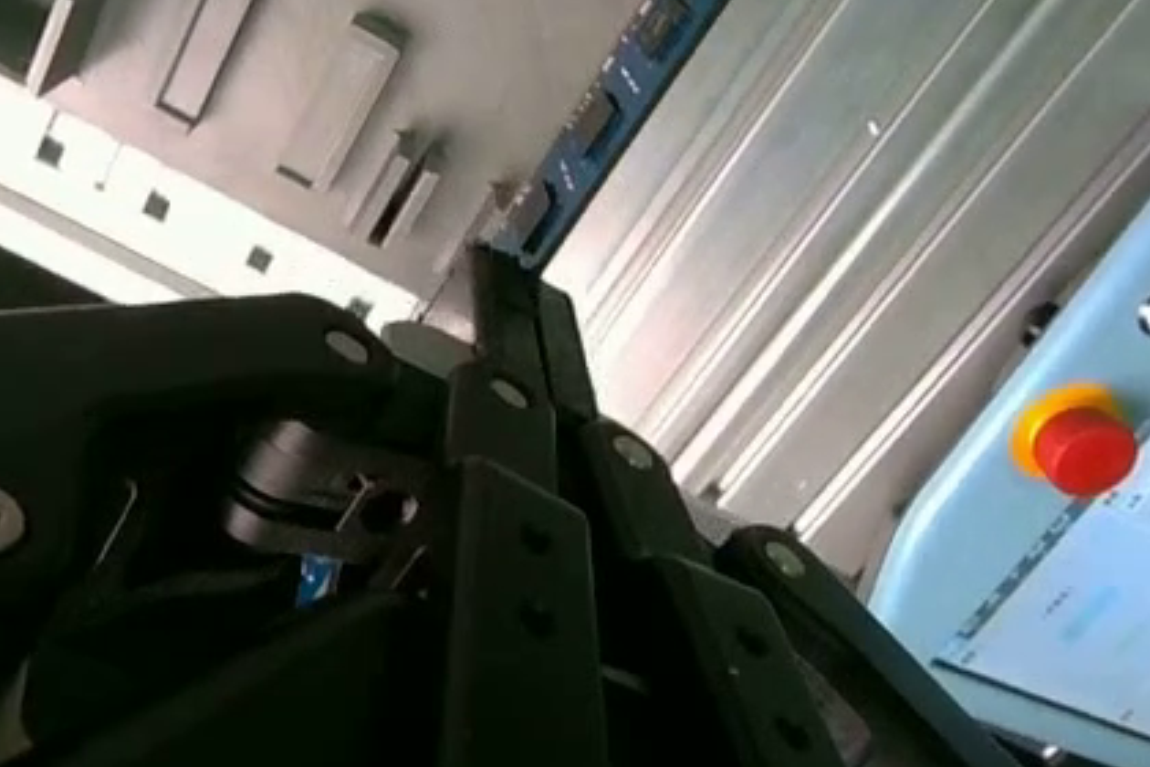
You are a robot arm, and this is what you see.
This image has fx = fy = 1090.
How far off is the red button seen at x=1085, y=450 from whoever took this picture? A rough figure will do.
0.35 meters.

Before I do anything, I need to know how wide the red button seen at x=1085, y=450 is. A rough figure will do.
0.03 meters.

